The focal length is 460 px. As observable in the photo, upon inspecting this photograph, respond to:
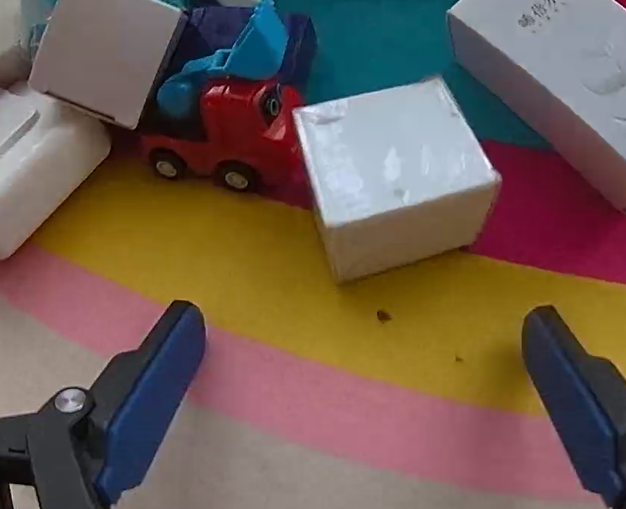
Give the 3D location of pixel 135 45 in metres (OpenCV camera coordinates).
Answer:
(-0.058, -0.063, 0.127)

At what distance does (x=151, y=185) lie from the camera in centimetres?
16.1

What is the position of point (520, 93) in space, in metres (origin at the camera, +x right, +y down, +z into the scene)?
(0.066, -0.050, 0.131)

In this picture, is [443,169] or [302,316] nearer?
[443,169]

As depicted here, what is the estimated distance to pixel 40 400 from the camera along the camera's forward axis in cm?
12.3

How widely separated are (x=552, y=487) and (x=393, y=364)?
0.058 m

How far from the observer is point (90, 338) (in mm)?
133

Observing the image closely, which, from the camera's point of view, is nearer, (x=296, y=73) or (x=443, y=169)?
(x=443, y=169)

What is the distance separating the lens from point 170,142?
0.480ft

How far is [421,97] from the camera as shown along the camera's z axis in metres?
0.124

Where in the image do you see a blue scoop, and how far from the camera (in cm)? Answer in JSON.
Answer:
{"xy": [256, 45], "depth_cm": 12.7}

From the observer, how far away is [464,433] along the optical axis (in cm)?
11.3

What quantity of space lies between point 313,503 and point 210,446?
0.101 ft

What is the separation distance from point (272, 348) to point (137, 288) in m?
0.048

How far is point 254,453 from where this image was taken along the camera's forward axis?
0.378 ft

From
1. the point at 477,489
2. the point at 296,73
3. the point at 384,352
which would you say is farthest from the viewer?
the point at 296,73

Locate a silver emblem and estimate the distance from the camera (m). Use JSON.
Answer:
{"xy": [625, 84], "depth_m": 0.103}

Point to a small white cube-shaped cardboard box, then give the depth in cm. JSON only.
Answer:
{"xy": [396, 175], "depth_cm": 11.4}

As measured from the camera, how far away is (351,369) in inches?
4.93

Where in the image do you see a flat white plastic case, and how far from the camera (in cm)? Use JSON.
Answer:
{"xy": [19, 162], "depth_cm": 13.6}

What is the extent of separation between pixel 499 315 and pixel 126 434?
10.4 centimetres
